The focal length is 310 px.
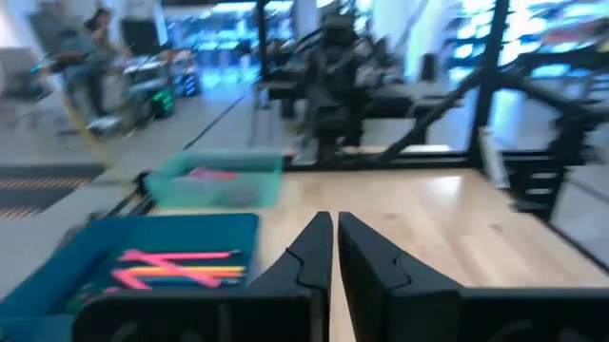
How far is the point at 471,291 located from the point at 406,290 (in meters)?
0.022

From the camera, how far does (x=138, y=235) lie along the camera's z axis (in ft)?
1.552

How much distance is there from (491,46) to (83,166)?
11.991 ft

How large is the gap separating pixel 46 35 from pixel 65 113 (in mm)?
960

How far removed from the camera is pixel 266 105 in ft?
4.233

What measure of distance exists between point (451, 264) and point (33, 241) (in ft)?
8.143

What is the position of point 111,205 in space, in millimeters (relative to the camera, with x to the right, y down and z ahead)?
(-1502, 245, 2352)

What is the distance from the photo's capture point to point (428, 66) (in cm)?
233.7

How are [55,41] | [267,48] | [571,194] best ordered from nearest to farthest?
[267,48], [571,194], [55,41]

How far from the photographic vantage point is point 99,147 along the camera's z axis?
12.008 ft

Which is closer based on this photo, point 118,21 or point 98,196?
point 98,196

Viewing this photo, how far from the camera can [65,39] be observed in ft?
12.723

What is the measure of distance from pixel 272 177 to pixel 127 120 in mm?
4615

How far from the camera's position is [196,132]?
4.143 m

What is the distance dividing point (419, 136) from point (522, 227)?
29.3 cm

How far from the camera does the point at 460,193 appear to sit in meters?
0.643

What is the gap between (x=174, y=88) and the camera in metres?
4.983

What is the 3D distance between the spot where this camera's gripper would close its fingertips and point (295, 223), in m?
0.451

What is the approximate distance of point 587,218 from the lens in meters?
2.049

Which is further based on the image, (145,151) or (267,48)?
(145,151)

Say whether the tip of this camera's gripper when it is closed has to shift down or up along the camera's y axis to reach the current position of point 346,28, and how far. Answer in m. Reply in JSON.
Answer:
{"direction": "up", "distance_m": 0.275}

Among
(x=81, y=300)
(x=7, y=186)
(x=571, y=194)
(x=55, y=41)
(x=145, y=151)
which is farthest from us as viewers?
(x=55, y=41)

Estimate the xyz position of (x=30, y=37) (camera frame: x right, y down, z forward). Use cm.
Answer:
(-331.1, -163.8, 366.2)

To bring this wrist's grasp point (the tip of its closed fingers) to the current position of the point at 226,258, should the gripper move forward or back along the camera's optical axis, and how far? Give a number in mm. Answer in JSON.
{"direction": "forward", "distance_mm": 355}

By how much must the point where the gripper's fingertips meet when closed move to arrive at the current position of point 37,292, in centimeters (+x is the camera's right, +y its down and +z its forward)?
(-31.9, 11.7, 24.0)

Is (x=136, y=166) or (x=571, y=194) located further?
(x=136, y=166)

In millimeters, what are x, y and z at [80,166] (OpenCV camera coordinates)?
(-2321, -73, 3124)
